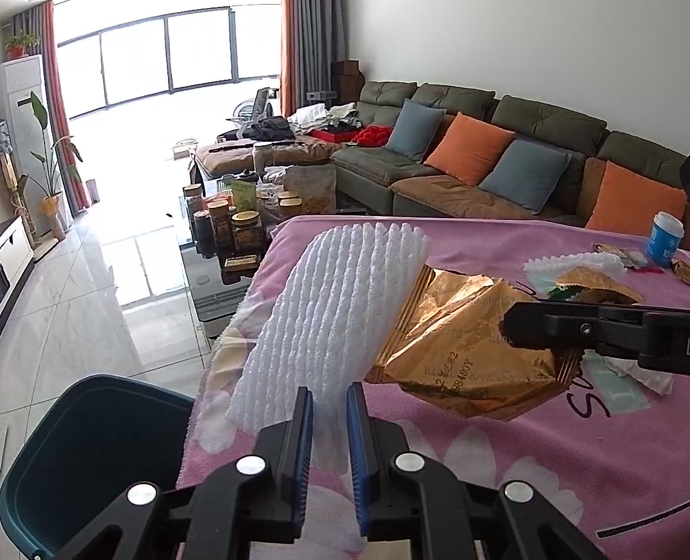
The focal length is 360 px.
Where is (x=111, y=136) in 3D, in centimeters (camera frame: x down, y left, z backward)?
(-189.6, 293.6, -356.7)

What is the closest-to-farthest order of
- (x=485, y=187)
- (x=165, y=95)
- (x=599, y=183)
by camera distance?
(x=599, y=183), (x=485, y=187), (x=165, y=95)

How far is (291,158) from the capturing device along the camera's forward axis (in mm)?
2223

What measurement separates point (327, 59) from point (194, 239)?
2.988 m

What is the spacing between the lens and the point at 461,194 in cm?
156.7

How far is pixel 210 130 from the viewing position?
417.1 centimetres

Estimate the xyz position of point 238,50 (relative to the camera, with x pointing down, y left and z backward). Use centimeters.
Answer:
(-313.4, 136.7, -391.9)

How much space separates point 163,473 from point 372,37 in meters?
3.582

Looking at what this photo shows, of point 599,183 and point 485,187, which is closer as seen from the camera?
point 599,183

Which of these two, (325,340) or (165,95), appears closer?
(325,340)

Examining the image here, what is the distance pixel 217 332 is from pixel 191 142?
4209mm

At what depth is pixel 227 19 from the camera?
3597 mm

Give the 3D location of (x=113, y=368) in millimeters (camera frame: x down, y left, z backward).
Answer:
(332, 901, -1143)

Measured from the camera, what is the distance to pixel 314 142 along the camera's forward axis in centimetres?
244.2

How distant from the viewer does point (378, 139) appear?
235.9 centimetres

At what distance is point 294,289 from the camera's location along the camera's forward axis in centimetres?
15.5

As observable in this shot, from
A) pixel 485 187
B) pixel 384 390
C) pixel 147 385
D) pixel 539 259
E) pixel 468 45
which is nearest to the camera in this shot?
pixel 384 390

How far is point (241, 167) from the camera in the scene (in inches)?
80.70

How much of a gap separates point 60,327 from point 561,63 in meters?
2.957

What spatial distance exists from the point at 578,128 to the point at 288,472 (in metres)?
1.906

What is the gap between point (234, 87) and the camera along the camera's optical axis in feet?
13.682

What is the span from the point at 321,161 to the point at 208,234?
1.415 m

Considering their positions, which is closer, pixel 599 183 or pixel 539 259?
pixel 539 259
